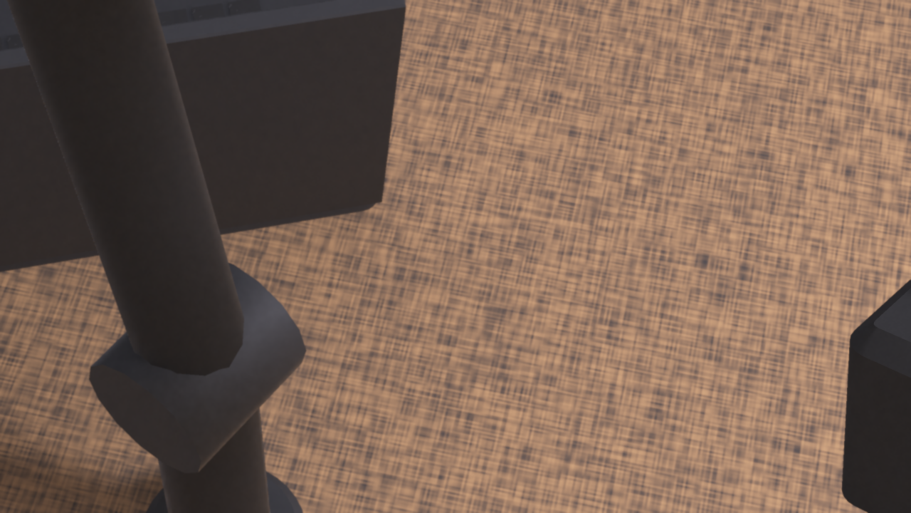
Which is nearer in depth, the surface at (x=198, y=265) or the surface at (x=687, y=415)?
The surface at (x=198, y=265).
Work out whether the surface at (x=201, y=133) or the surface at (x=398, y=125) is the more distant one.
The surface at (x=398, y=125).
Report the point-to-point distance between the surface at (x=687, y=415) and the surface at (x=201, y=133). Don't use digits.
Ten inches.
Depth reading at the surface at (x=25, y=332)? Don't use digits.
Thirty-eight inches.
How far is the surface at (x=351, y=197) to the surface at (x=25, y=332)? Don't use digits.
Seven inches.
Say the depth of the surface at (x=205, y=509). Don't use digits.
Thirty-two inches.
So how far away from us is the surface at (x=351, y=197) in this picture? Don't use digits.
Thirty-nine inches.
